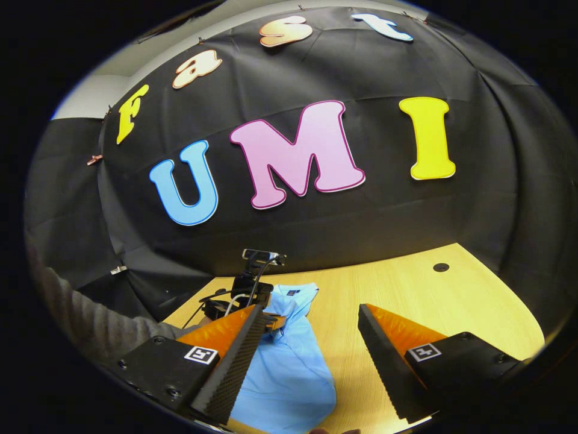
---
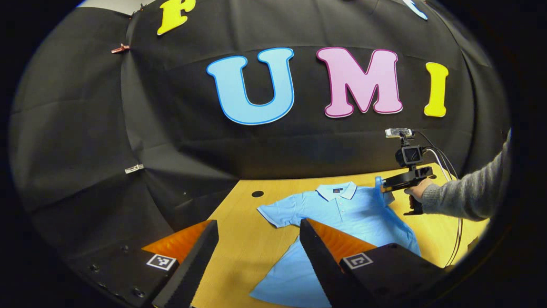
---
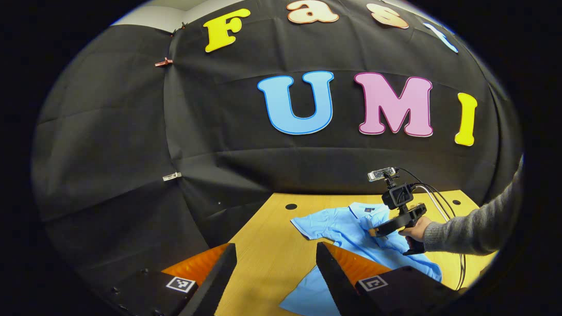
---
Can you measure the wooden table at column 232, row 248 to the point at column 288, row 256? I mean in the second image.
About 15.7 centimeters.
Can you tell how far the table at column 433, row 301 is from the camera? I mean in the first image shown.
The depth is 31.6 centimeters.
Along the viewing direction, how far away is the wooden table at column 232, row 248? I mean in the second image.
Around 39.6 centimeters.
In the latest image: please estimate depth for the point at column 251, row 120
About 67.1 centimeters from the camera.
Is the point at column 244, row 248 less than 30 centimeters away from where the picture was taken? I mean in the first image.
No
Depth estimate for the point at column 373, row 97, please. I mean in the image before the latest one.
It's 54.1 centimeters away.
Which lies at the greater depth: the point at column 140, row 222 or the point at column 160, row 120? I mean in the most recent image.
the point at column 160, row 120
